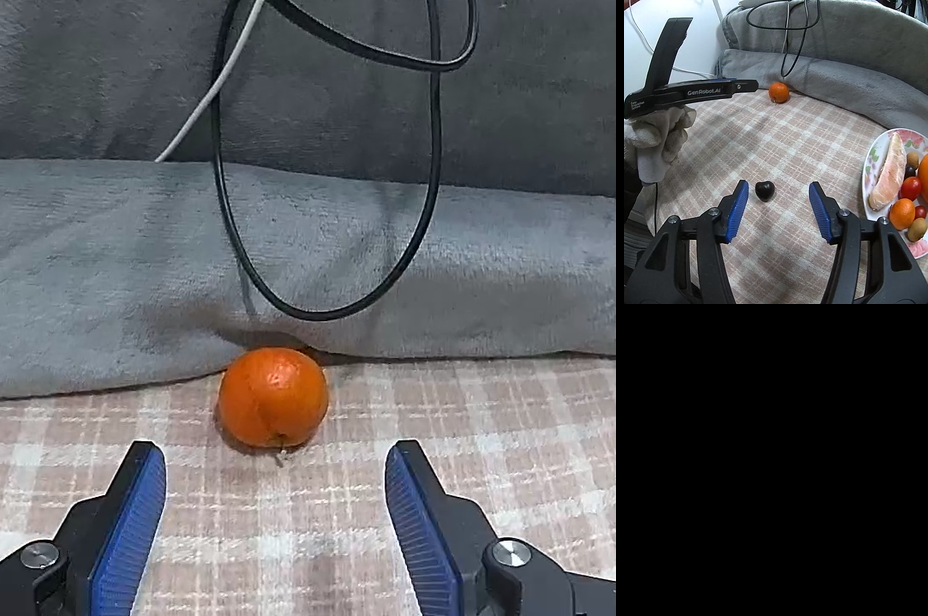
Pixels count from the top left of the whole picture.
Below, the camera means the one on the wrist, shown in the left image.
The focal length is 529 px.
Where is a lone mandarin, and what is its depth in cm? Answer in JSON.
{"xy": [274, 397], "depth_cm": 18.4}
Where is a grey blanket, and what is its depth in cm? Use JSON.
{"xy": [30, 263], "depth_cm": 19.4}
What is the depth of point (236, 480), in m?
0.192
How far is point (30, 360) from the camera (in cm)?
19.4
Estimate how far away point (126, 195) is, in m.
0.201
